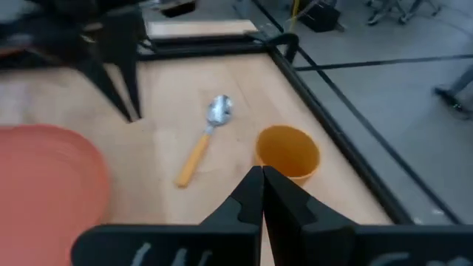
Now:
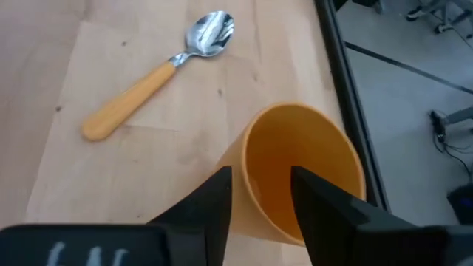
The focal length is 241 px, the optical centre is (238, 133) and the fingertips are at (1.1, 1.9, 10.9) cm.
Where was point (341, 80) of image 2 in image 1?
[310, 102]
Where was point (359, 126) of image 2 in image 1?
[332, 126]
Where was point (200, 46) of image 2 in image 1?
[216, 119]
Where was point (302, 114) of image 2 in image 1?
[279, 130]
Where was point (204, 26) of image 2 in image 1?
[214, 108]
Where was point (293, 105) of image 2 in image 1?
[272, 126]
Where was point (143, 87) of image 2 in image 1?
[196, 152]
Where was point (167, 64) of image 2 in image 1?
[203, 135]
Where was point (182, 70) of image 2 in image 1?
[212, 136]
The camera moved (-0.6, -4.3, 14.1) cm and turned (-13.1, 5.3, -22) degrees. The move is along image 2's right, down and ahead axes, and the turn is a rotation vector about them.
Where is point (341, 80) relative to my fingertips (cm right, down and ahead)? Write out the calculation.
Match in image 1: (310, 102)
Lens distortion: small
With the camera's turn undone = (310, 102) rotated by (13.1, -5.3, 22) degrees = (306, 73)
Disparity in x = 306 - 341 = -35 px
Pixels from centre = 306 - 238 = 68 px
Depth = (focal length * move right - pixels from centre * move ahead) / disparity = (241 * (-0.6) - 68 * 14.1) / (-35) = (-144.6 - 958.8) / (-35) = -1103.4 / (-35) = 31.5 cm
Right of the camera: about 13.6 cm
Down from the camera: about -7.0 cm
Offset = (right, down, depth) - fingertips = (13.6, -7.0, 31.5) - (1.1, 1.9, 10.9) = (12.5, -8.9, 20.6) cm
Between the fingers? no
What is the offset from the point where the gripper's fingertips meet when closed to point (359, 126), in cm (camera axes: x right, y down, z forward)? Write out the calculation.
Match in image 1: (332, 126)
Lens distortion: small
With the camera's turn undone = (332, 126) rotated by (13.1, -5.3, 22) degrees = (315, 104)
Disparity in x = 315 - 359 = -44 px
Pixels from centre = 315 - 238 = 77 px
Depth = (focal length * move right - pixels from centre * move ahead) / disparity = (241 * (-0.6) - 77 * 14.1) / (-44) = (-144.6 - 1085.7) / (-44) = -1230.3 / (-44) = 28.0 cm
Right of the camera = (x - centre x) * depth / focal length = (359 - 238) * 28.0 / 241 = 14.1 cm
Down from the camera = (y - centre y) * depth / focal length = (126 - 133) * 28.0 / 241 = -0.8 cm
Offset = (right, down, depth) - fingertips = (14.1, -0.8, 28.0) - (1.1, 1.9, 10.9) = (13.0, -2.7, 17.1) cm
Between the fingers? no
